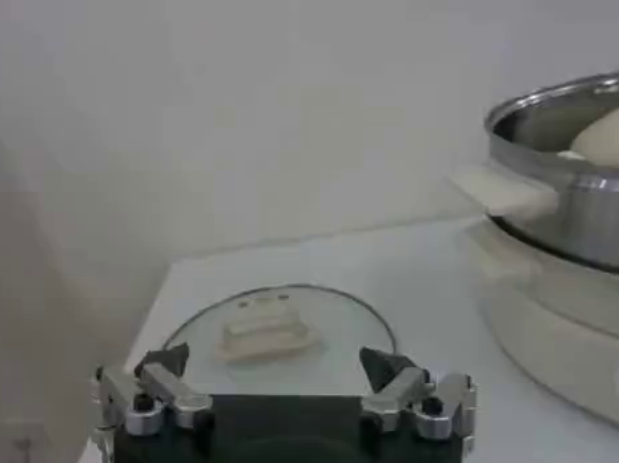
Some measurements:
End to end, the cream handle at column 510, row 194 spans about 3 in.
